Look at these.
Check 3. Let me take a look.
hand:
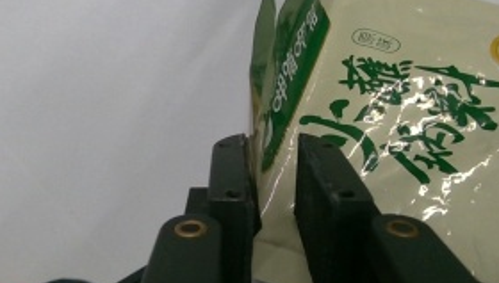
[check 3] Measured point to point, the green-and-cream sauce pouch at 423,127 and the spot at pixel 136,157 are 92 mm apart.
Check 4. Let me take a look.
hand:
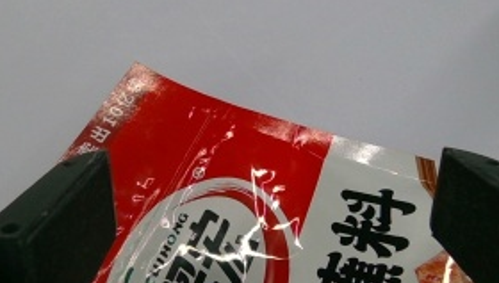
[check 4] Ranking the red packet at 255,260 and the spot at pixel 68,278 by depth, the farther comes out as the red packet at 255,260.
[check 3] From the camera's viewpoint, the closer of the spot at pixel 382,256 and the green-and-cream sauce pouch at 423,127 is the spot at pixel 382,256.
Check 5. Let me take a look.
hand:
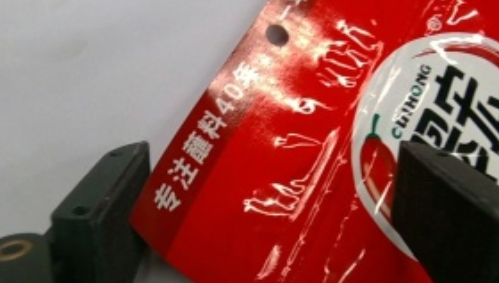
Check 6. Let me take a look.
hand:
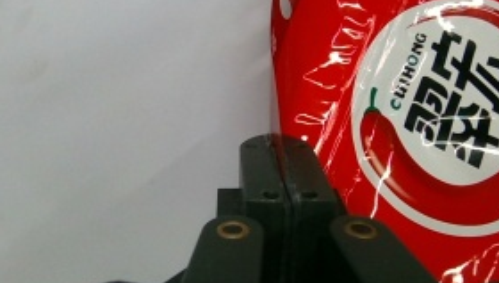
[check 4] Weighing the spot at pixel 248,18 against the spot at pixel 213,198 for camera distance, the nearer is the spot at pixel 213,198.
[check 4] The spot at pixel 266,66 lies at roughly 205 mm from the camera.
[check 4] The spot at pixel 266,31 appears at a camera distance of 221 mm.
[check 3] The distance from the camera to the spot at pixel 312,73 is 137 mm.
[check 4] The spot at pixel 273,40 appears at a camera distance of 217 mm.
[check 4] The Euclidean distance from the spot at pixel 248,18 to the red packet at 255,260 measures 145 mm.
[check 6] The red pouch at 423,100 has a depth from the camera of 124 mm.
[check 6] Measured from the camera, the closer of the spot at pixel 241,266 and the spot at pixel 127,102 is the spot at pixel 241,266.
